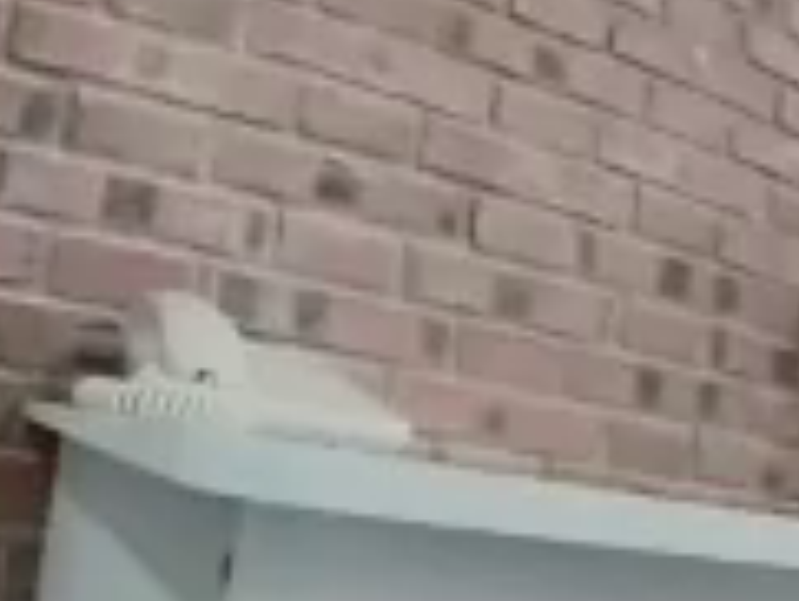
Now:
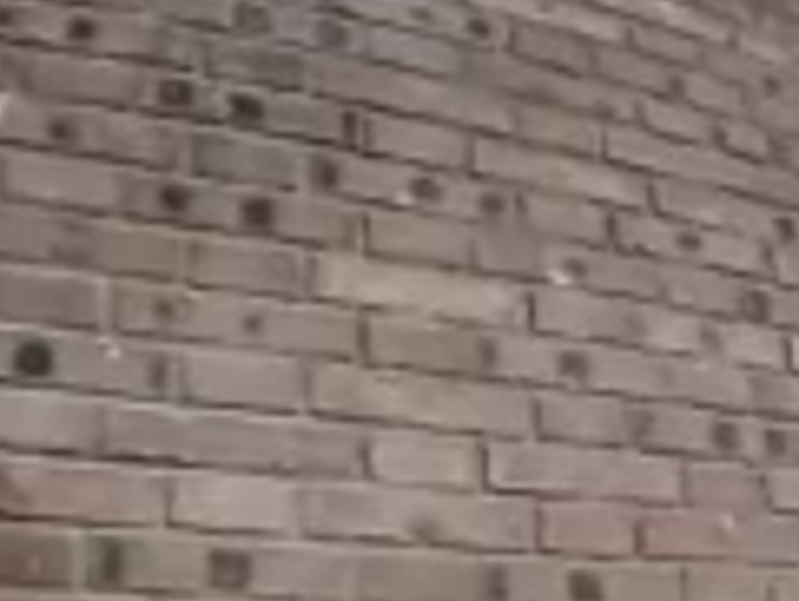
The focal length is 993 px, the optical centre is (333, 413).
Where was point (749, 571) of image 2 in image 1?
[714, 106]
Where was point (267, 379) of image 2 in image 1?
out of view
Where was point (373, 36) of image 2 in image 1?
out of view
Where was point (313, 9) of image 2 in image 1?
out of view
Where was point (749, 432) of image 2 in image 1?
out of view
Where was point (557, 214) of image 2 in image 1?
out of view
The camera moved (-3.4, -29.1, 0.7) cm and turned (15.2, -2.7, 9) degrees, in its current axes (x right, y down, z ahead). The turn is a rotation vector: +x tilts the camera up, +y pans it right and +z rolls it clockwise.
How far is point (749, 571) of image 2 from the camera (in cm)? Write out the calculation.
In image 1: (714, 106)
Lens distortion: too large to triangulate
Depth by eye ≈ 102.5 cm
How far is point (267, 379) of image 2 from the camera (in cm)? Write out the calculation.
In image 1: out of view, so can't triangulate
Depth by eye ≈ 90.5 cm
